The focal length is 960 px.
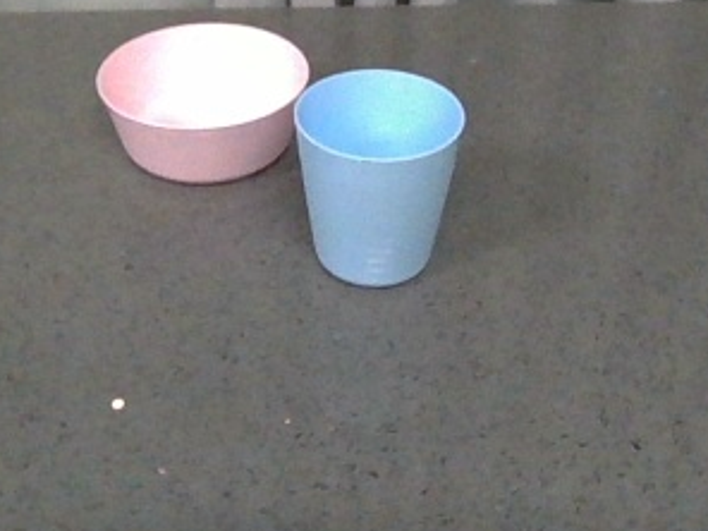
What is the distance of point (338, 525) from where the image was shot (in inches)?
14.17

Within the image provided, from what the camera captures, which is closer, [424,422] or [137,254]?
[424,422]

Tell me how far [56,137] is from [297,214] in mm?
164

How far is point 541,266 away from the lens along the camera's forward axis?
1.560 feet

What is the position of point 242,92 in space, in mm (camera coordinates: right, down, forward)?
(-69, -107, 581)

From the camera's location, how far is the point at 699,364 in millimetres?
428

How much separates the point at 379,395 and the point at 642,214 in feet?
0.632

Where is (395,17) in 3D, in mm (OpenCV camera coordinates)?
(31, -182, 689)

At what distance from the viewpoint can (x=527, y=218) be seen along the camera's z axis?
0.504 m

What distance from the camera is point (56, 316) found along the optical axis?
1.435 feet

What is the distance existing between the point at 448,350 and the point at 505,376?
27 millimetres

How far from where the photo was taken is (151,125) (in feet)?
1.615

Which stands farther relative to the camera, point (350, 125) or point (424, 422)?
point (350, 125)

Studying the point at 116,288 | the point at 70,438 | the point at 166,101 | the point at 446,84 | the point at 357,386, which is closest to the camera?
the point at 70,438

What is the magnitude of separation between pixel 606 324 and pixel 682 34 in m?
0.321

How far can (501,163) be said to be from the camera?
0.544 m

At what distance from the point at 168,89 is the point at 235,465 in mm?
279

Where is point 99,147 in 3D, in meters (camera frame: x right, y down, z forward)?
(-0.149, -0.069, 0.546)

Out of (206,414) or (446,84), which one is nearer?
(206,414)

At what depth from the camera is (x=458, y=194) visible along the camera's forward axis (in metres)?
0.520

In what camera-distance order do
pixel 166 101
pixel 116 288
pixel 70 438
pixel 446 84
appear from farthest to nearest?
pixel 446 84 → pixel 166 101 → pixel 116 288 → pixel 70 438

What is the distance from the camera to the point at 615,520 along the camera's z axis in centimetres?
36.6

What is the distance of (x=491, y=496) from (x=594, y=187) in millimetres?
217
